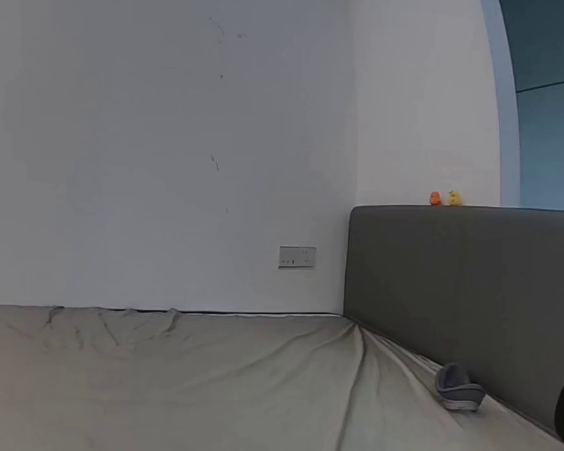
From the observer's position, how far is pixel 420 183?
4.560ft

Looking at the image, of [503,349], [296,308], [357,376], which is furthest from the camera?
[296,308]

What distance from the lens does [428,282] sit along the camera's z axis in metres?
1.206

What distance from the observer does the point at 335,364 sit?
3.596 feet

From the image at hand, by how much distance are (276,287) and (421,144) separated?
87.9 centimetres

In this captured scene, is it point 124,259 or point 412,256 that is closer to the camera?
point 412,256

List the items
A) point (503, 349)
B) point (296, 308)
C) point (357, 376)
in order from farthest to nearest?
1. point (296, 308)
2. point (357, 376)
3. point (503, 349)

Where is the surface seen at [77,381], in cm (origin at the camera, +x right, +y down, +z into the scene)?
(-49.5, 38.5, 75.8)

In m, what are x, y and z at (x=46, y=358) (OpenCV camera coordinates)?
(-0.656, 0.372, 0.849)

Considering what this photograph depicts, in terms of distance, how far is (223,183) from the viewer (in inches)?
62.63

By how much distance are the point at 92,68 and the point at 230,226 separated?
0.929 metres

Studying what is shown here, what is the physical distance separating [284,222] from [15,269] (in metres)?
1.211

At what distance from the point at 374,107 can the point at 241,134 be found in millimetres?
633

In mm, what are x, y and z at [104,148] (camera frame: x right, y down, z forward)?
(-719, -344, 1407)

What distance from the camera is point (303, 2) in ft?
5.622

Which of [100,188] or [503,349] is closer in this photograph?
[503,349]

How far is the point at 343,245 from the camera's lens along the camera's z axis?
1794mm

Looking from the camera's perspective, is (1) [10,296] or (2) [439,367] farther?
(1) [10,296]

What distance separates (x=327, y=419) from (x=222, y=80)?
1.400m

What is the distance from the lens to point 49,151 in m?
1.321

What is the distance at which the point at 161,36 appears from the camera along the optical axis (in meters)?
1.476

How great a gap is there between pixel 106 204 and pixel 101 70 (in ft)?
1.955

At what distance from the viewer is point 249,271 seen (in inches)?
64.58
